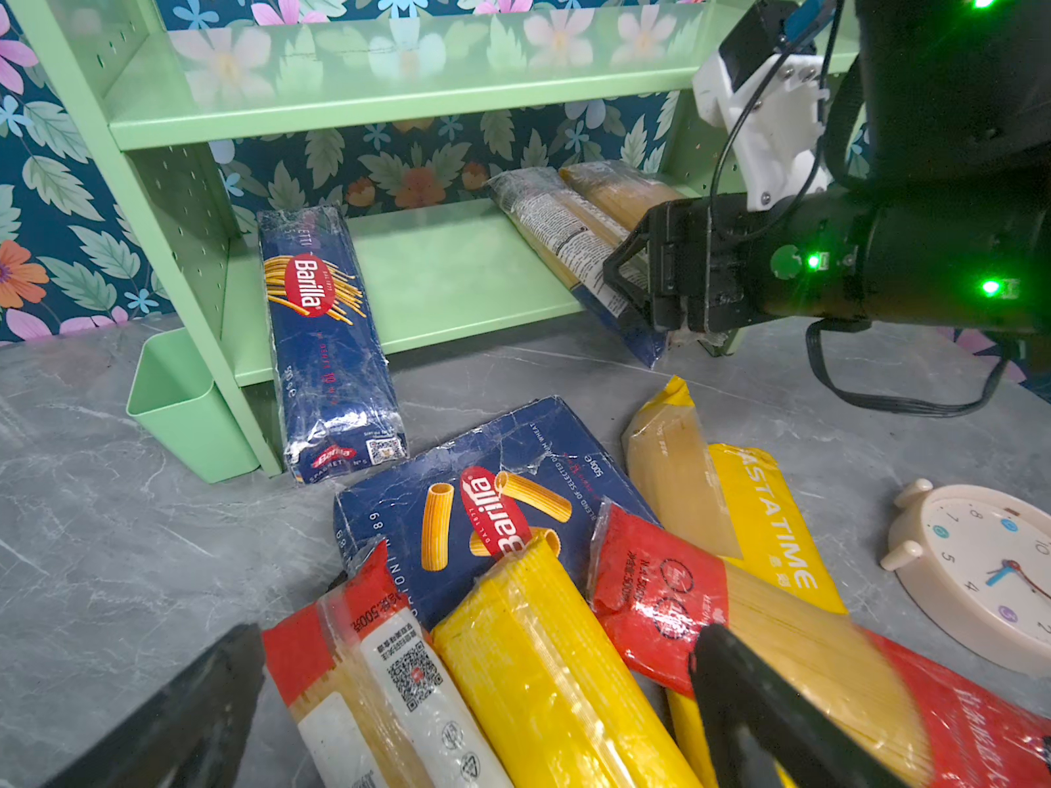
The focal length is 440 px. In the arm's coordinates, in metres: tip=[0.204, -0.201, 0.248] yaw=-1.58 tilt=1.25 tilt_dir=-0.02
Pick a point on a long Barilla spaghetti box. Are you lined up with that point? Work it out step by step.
Long Barilla spaghetti box: at (337, 400)
Going straight down, the gripper lands at: (470, 773)
Gap right in the picture ≈ -0.073 m
Gap up in the picture ≈ 0.140 m
Picture right, in the arm's axes = (cos(yaw), sin(yaw)) = (cos(-1.58), sin(-1.58)) = (-0.009, -1.000)
Picture up, in the arm's axes = (-sin(yaw), cos(yaw)) = (1.000, -0.009)
Move = gap right * picture right + gap up * picture up = -0.073 * (-0.009, -1.000) + 0.140 * (1.000, -0.009) = (0.141, 0.072) m
New position = tip + move = (0.204, -0.201) + (0.141, 0.072) = (0.345, -0.129) m
Length of the move = sqrt(0.141^2 + 0.072^2) = 0.158 m
Lined up (within 0.02 m)? 0.158 >= 0.02, so no
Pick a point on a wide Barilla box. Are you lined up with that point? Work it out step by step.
Wide Barilla box: at (517, 482)
Going straight down, the gripper lands at: (470, 773)
Gap right in the picture ≈ 0.035 m
Gap up in the picture ≈ 0.161 m
Picture right, in the arm's axes = (cos(yaw), sin(yaw)) = (cos(-1.58), sin(-1.58)) = (-0.009, -1.000)
Picture up, in the arm's axes = (-sin(yaw), cos(yaw)) = (1.000, -0.009)
Move = gap right * picture right + gap up * picture up = 0.035 * (-0.009, -1.000) + 0.161 * (1.000, -0.009) = (0.161, -0.036) m
New position = tip + move = (0.204, -0.201) + (0.161, -0.036) = (0.365, -0.237) m
Length of the move = sqrt(0.161^2 + (-0.036)^2) = 0.165 m
Lined up (within 0.02 m)? 0.165 >= 0.02, so no
